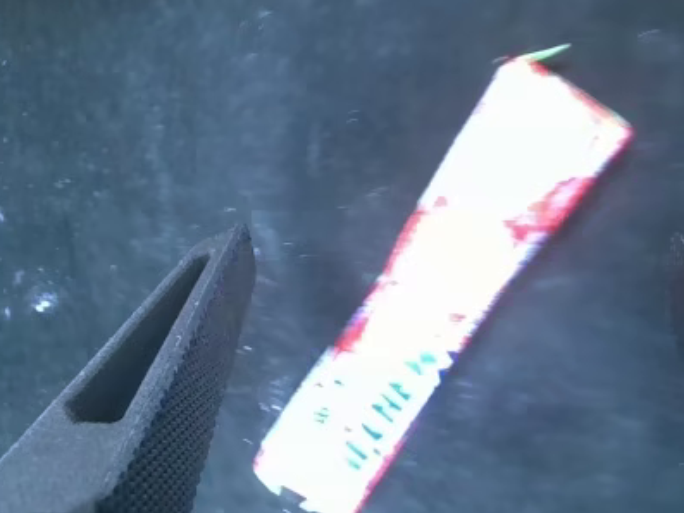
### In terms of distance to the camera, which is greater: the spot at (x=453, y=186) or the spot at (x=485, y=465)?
The spot at (x=485, y=465)

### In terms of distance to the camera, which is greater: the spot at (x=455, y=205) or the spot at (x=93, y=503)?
The spot at (x=455, y=205)

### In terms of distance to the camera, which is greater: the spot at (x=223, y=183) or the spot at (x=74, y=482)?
The spot at (x=223, y=183)

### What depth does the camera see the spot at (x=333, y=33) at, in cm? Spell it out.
Fourteen centimetres

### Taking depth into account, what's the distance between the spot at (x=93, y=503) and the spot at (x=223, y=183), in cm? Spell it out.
Ten centimetres

